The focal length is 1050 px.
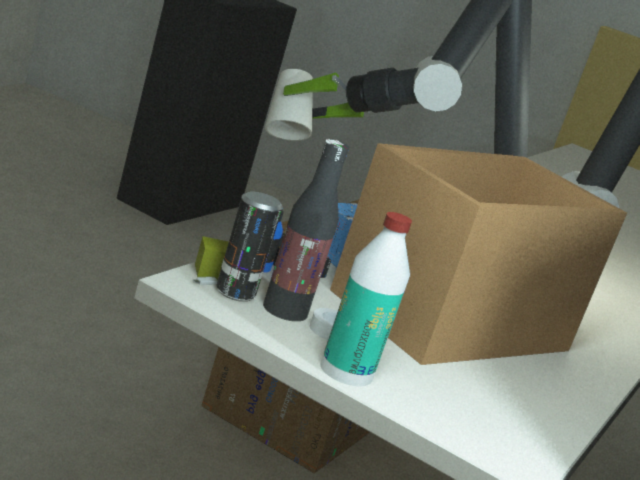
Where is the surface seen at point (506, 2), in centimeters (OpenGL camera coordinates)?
(29.3, 37.3, -164.3)

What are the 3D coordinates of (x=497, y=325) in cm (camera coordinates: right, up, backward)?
(23.3, -11.2, -137.6)

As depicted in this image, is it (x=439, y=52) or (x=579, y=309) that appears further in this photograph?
(x=439, y=52)

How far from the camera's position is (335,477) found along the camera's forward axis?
2.57 metres

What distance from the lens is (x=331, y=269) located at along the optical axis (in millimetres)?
1532

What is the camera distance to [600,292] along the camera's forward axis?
1803mm

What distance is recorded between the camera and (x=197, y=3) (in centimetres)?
355.8

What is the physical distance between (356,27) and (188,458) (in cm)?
232.8

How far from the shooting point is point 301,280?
4.282ft

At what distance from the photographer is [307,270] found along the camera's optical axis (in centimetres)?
130.1

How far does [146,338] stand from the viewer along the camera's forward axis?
2.95 metres

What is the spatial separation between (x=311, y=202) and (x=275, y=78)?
2785mm

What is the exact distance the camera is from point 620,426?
3.33 metres

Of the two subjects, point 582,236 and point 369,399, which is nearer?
point 369,399

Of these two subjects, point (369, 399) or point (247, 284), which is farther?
point (247, 284)

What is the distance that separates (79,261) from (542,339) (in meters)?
2.12

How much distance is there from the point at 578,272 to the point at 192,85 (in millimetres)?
2403

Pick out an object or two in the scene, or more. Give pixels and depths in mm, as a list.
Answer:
- can [249,246]: 1303 mm
- cube [210,257]: 1358 mm
